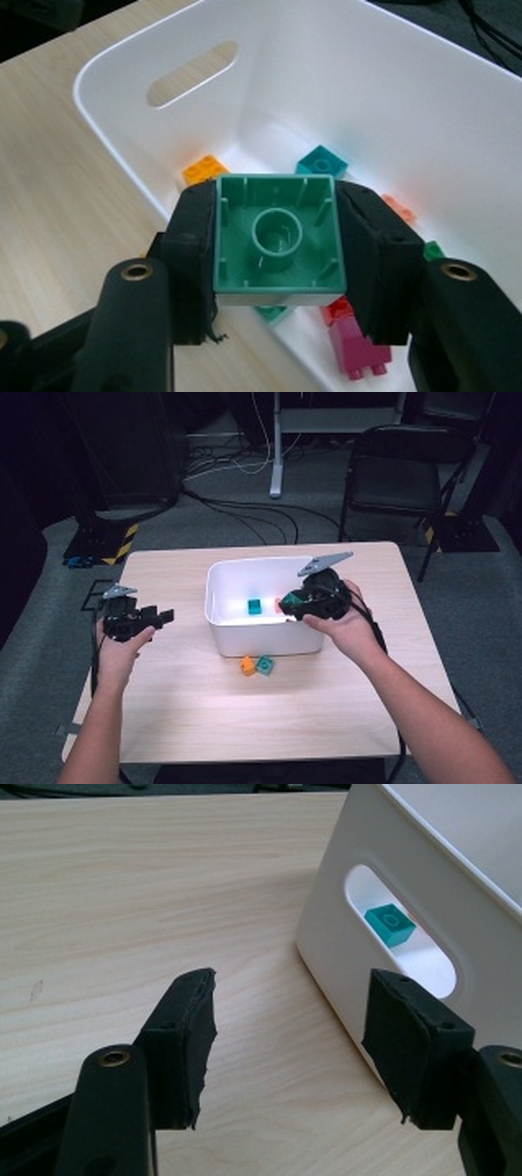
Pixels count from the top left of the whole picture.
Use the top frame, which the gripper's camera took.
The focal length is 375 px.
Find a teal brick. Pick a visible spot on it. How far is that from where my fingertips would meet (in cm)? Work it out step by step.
Where the fingertips would meet: at (270, 207), depth ~ 11.2 cm
Teal brick: at (322, 162), depth ~ 31.9 cm
Ahead = object depth - fingertip depth = 31.9 - 11.2 = 20.7 cm
Right of the fingertips ~ 6.0 cm
Down from the fingertips ~ -2.6 cm
Distance = sqrt(ahead**2 + right**2 + down**2) = sqrt(20.7**2 + 6.0**2 + (-2.6)**2) = 21.7 cm
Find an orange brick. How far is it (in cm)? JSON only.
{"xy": [204, 167], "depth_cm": 32.4}
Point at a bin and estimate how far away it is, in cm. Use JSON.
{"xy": [136, 57], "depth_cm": 23.5}
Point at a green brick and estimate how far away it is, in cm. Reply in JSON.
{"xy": [279, 234], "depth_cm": 9.9}
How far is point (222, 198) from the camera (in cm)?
9.6
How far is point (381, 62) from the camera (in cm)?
25.2
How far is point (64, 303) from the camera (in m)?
0.288
